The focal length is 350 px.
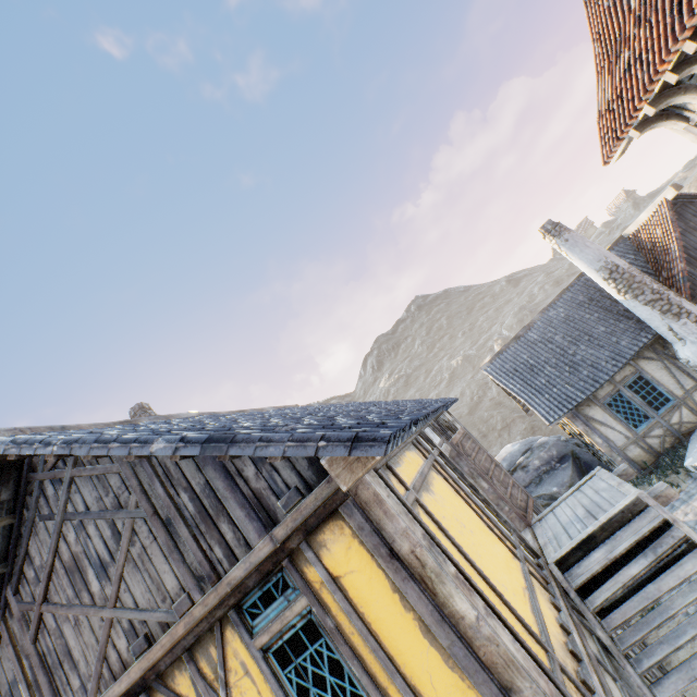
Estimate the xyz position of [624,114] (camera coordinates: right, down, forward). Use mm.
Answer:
(4351, -3681, 5492)

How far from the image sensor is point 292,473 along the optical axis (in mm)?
3109

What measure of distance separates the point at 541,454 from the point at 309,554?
1381 cm

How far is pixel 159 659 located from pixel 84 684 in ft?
3.64

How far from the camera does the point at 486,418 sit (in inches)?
1859

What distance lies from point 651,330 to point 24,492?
1588 cm

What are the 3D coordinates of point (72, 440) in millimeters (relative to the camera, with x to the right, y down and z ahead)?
(-2493, 831, 3146)

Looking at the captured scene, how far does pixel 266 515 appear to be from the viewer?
315cm

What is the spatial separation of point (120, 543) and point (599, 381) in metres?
13.6

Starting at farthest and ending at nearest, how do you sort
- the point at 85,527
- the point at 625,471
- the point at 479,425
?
the point at 479,425
the point at 625,471
the point at 85,527

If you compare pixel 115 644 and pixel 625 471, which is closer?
pixel 115 644

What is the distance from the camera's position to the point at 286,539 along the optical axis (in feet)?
10.6

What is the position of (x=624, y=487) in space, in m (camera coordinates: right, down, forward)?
(4.44, 2.23, 5.60)

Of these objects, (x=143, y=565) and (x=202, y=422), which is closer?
(x=143, y=565)

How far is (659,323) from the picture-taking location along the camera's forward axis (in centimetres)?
1095

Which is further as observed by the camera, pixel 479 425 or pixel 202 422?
pixel 479 425

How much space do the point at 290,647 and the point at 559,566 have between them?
4389 mm

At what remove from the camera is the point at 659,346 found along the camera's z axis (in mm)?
11688

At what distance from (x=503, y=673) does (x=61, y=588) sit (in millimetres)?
4518

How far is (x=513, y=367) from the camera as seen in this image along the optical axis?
47.1 feet

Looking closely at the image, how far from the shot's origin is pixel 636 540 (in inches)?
190

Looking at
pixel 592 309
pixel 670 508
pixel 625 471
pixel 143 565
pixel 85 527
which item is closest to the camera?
pixel 143 565

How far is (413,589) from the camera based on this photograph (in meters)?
2.88
